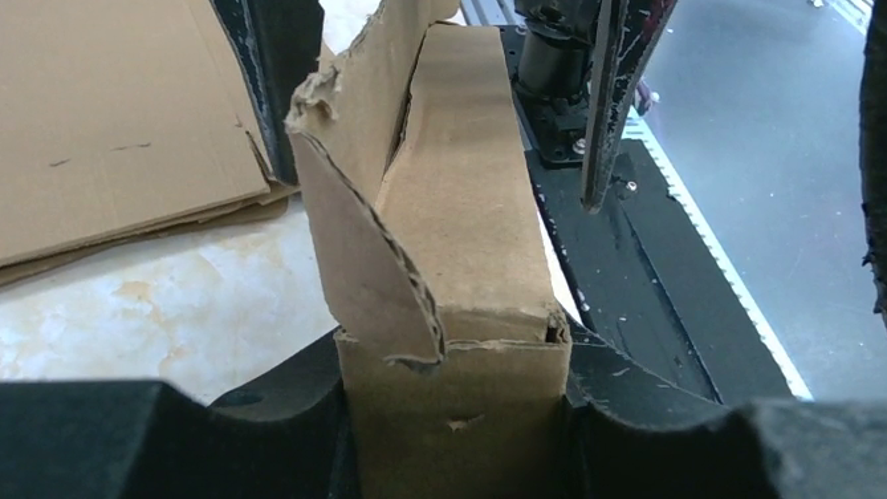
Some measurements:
How much more forward travel do the fingers need to be level with the plain brown corrugated paper box at (406, 141) (centimetres)? Digits only.
=> 1
Camera view: the plain brown corrugated paper box at (406, 141) left or right of the gripper?
=> left
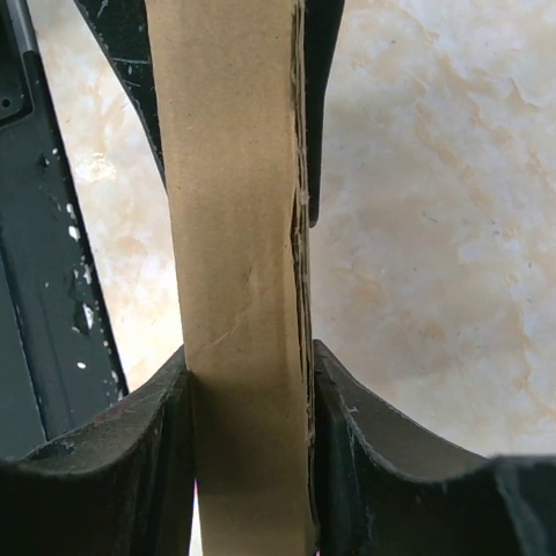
How much more forward travel do the fingers need to be level with the cardboard at (226, 43) (centimetres)? Digits only.
=> 2
